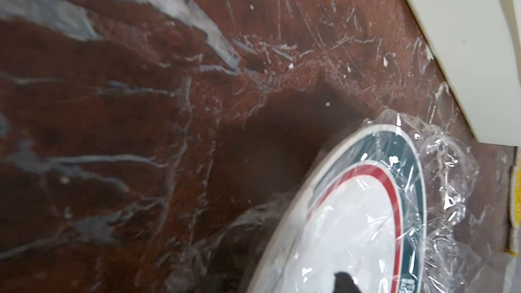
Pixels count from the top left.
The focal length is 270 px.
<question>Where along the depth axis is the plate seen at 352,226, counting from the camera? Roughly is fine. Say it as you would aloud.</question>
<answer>Fourteen centimetres.</answer>
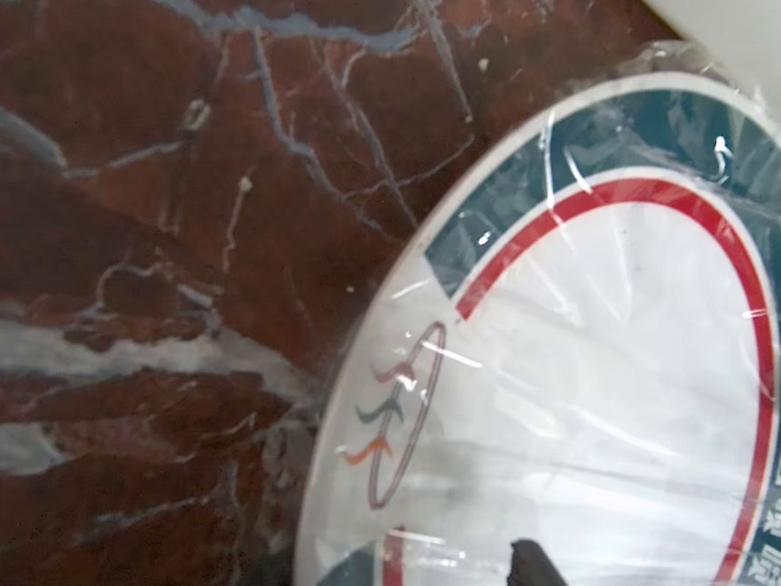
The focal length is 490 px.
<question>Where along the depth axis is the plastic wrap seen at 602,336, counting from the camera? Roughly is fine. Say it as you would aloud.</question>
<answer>Twelve centimetres.</answer>
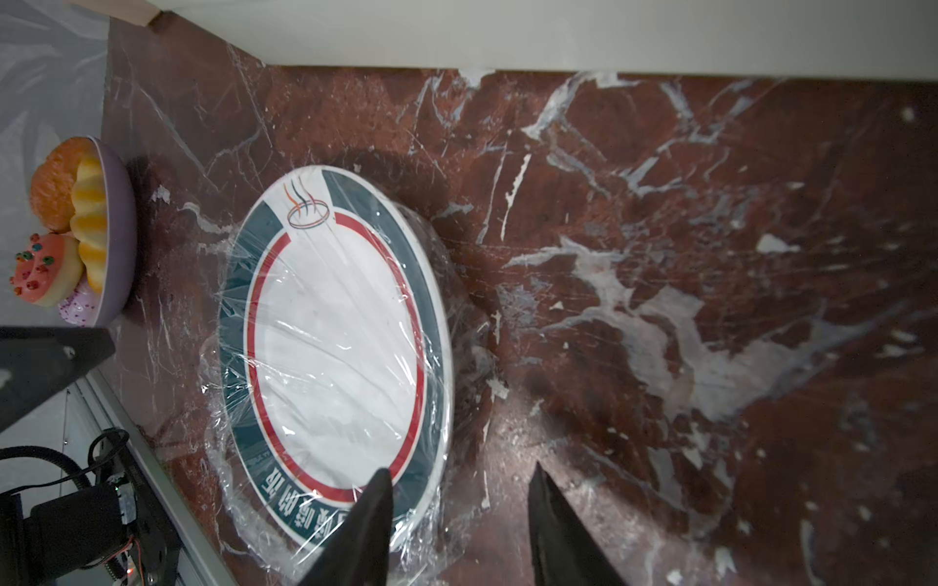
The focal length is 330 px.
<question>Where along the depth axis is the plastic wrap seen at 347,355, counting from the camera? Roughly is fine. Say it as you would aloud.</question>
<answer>Seventeen centimetres.</answer>
